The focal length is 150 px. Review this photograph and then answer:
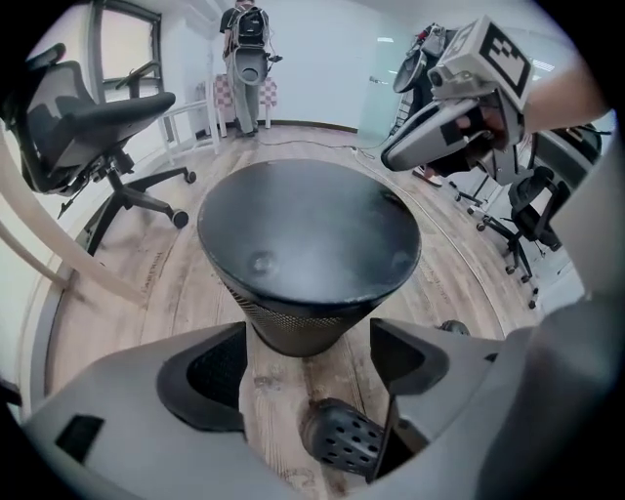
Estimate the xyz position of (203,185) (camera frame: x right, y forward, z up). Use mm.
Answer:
(-537, 623, 339)

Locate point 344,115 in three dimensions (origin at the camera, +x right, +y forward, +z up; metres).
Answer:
(0.634, 2.043, 2.421)

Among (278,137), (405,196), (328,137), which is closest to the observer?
(405,196)

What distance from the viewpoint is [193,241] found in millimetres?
401

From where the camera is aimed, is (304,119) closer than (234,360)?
No

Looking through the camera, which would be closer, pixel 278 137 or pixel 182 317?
pixel 182 317

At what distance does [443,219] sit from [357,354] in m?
0.930

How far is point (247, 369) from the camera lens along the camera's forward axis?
23.2 centimetres

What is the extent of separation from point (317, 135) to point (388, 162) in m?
2.087

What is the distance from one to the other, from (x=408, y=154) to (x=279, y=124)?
2.961m

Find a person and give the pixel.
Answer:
[240,100]

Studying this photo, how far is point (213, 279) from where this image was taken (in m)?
0.336

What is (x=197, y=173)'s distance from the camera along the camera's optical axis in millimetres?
713

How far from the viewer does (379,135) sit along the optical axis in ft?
7.474

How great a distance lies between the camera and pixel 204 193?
0.573 metres

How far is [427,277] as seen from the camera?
41.3cm

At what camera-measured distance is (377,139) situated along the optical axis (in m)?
2.272
